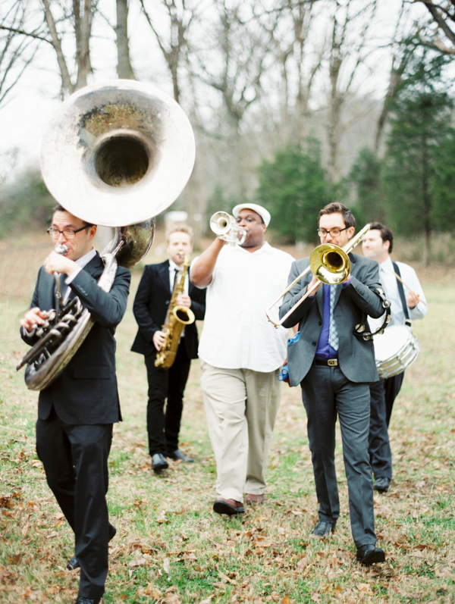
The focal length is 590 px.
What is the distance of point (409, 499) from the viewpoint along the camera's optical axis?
524 cm

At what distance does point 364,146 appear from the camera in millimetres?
28547

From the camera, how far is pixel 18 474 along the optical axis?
15.8ft

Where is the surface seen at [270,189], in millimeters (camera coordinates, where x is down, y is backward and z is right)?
(-5362, -27781, 2033)

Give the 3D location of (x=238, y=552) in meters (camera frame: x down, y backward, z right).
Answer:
(1.78, -4.16, 0.08)

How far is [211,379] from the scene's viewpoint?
4938 mm

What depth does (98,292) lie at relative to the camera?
9.88ft

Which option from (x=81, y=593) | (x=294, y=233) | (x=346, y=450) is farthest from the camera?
(x=294, y=233)

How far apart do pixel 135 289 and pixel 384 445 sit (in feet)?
39.3

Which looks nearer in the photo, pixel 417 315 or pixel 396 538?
pixel 396 538

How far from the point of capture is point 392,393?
19.3ft

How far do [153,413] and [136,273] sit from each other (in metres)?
13.9

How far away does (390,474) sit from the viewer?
5.62 metres

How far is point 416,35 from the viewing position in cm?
884

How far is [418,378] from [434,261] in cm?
1579

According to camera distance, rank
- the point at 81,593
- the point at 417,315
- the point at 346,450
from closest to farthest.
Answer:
the point at 81,593 < the point at 346,450 < the point at 417,315

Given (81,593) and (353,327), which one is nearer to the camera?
(81,593)

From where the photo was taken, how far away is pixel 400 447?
706 centimetres

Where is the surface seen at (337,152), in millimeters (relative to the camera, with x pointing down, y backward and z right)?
(-6463, -25328, 4741)

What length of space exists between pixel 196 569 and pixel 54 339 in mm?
1940

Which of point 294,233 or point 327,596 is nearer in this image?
point 327,596

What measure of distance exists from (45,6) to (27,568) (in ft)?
26.3

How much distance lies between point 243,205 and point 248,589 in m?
2.99
